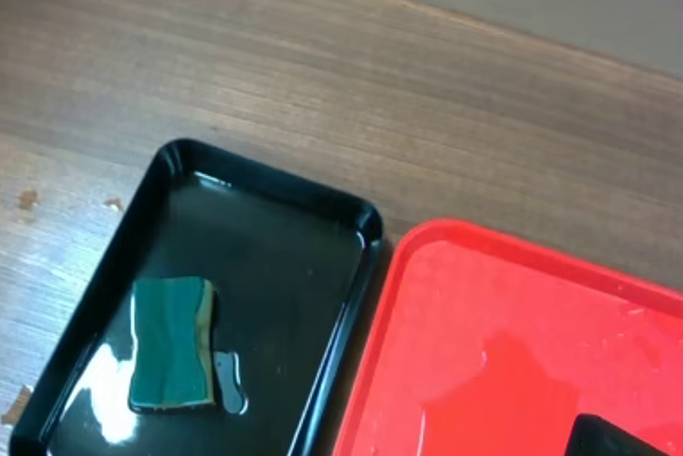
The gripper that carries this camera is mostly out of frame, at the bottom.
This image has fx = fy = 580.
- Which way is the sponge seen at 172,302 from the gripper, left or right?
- Hmm, left.
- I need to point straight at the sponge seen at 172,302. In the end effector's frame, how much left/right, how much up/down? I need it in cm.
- Move 7.4 cm left and 15.4 cm down.
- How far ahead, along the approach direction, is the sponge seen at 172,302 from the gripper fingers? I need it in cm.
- 29.1 cm in the pointing direction.
